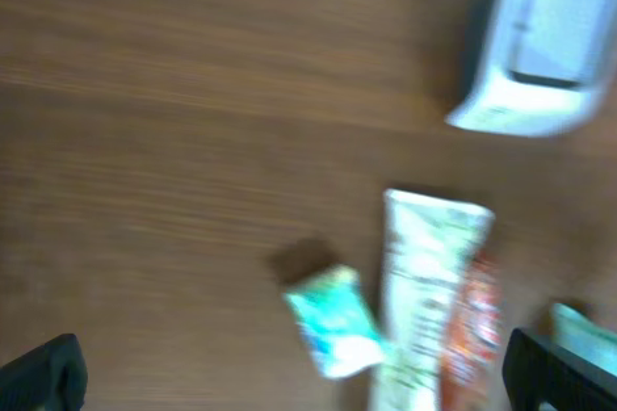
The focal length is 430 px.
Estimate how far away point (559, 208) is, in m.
0.375
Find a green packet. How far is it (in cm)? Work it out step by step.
Position in the image: (336, 322)
Opposite edges: (316, 276), (359, 369)
Apparent size = √((359 − 316)² + (369 − 276)²) = 102 px
True size ≈ 7.6 cm
Distance = focal length × true size ÷ apparent size = 430 × 7.6 ÷ 102 = 32.0 cm
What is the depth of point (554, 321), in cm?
37.2
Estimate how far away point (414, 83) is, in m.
0.361
